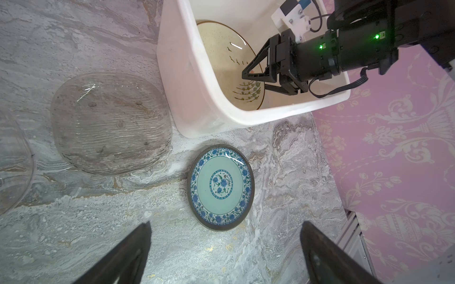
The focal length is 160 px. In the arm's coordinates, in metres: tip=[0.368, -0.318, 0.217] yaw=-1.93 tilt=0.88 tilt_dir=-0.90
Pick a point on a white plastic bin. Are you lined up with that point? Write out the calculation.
White plastic bin: pixel (204, 113)
Spot straight below the gripper: (158, 201)
Error right in the picture ≈ 0.021 m
Error up in the picture ≈ 0.103 m
Picture right, in the arm's axes = (cos(yaw), sin(yaw)) = (cos(-1.93), sin(-1.93)) = (-0.352, -0.936)
Picture up, in the arm's axes = (-sin(yaw), cos(yaw)) = (0.936, -0.352)
Move = error right × picture right + error up × picture up = 0.021 × (-0.352, -0.936) + 0.103 × (0.936, -0.352) = (0.089, -0.056) m
New position = tip + move = (0.368, -0.318) + (0.089, -0.056) = (0.457, -0.374) m
Distance to move = √(0.089² + (-0.056)²) = 0.105 m
Lined up (within 0.02 m)? 0.105 ≥ 0.02, so no
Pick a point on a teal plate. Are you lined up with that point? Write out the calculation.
Teal plate: pixel (220, 184)
Spot straight below the gripper: (158, 201)
Error right in the picture ≈ 0.116 m
Error up in the picture ≈ 0.024 m
Picture right, in the arm's axes = (cos(yaw), sin(yaw)) = (cos(-1.93), sin(-1.93)) = (-0.352, -0.936)
Picture up, in the arm's axes = (-sin(yaw), cos(yaw)) = (0.936, -0.352)
Move = error right × picture right + error up × picture up = 0.116 × (-0.352, -0.936) + 0.024 × (0.936, -0.352) = (-0.018, -0.117) m
New position = tip + move = (0.368, -0.318) + (-0.018, -0.117) = (0.350, -0.435) m
Distance to move = √((-0.018)² + (-0.117)²) = 0.118 m
Lined up (within 0.02 m)? 0.118 ≥ 0.02, so no
